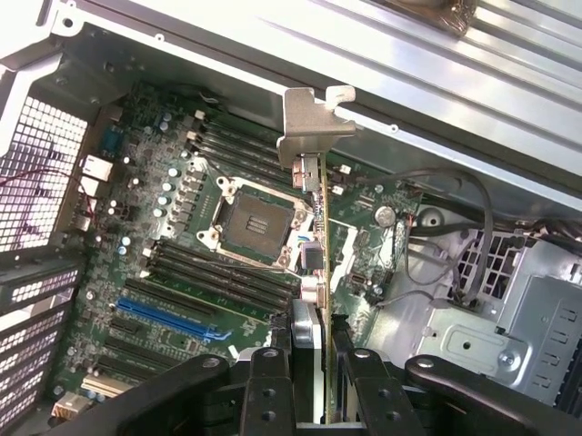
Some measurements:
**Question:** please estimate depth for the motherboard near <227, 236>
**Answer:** About 34.5 centimeters from the camera.

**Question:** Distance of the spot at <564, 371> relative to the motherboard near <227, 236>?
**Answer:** It comes to 30.4 centimeters.

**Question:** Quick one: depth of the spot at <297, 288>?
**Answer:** About 34.7 centimeters.

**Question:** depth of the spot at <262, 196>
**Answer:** Roughly 34.5 centimeters from the viewpoint.

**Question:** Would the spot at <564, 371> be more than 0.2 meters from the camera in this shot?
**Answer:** Yes.

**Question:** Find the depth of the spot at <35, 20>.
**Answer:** The depth is 19.1 centimeters.

